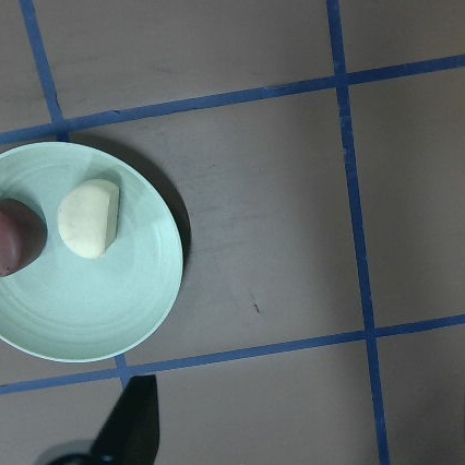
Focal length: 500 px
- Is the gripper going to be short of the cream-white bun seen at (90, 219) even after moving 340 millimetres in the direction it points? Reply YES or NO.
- NO
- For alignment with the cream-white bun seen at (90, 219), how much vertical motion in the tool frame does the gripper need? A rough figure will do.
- 19 millimetres up
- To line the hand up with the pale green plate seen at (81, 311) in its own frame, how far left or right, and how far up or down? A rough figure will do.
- 186 millimetres left, then 73 millimetres down
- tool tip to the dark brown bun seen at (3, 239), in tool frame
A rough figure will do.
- 228 millimetres left, then 3 millimetres up, then 251 millimetres forward
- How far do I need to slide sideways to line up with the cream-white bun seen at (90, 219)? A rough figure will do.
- 156 millimetres left
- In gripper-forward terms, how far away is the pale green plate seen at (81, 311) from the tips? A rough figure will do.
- 299 millimetres
